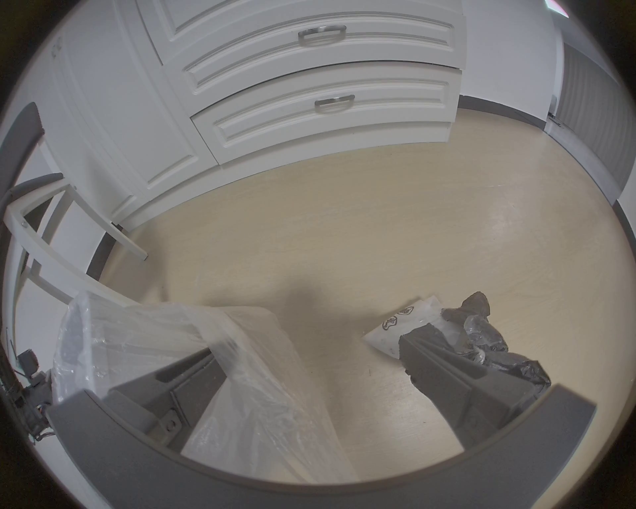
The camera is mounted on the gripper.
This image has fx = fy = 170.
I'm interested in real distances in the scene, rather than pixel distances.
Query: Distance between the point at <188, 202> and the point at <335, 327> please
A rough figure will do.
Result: about 72 centimetres
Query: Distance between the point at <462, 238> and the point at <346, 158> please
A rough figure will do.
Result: about 39 centimetres
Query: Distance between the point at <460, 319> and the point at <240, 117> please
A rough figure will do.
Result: about 62 centimetres
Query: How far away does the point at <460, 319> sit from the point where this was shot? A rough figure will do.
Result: about 13 centimetres
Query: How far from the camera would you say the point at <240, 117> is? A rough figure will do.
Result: about 37 centimetres
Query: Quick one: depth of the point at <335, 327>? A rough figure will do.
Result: about 25 centimetres
